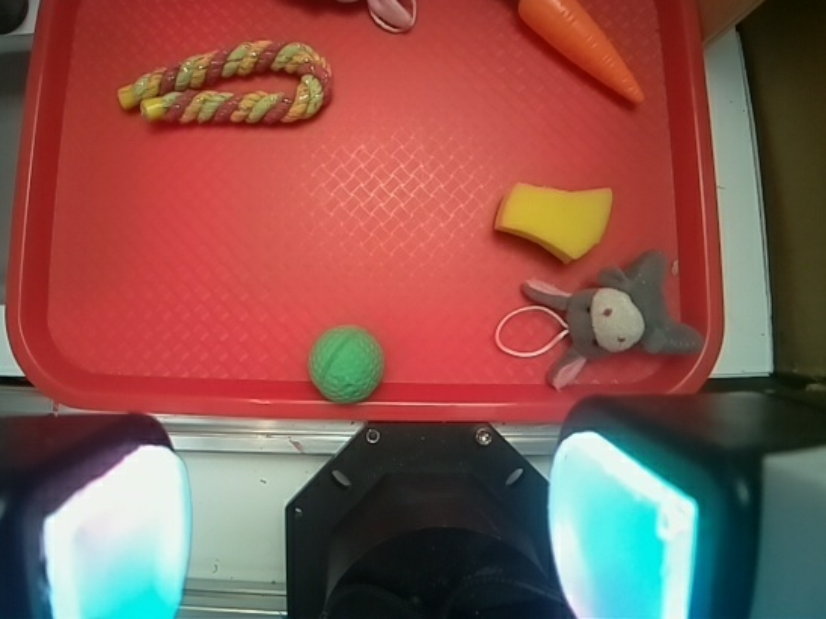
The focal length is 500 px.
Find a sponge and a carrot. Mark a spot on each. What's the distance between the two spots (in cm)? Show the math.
Sponge: pixel (562, 220), depth ≈ 29.0 cm
Carrot: pixel (549, 8), depth ≈ 31.2 cm
Offset in the image plane ≈ 14.0 cm
Depth offset = 31.2 − 29.0 = 2.2 cm
Straight-line distance = √(offset in the image plane² + depth offset²) = √(14.0² + 2.2²) = 14.2 cm
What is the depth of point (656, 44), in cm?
32.8
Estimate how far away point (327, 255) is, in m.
0.321
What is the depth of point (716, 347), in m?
0.289
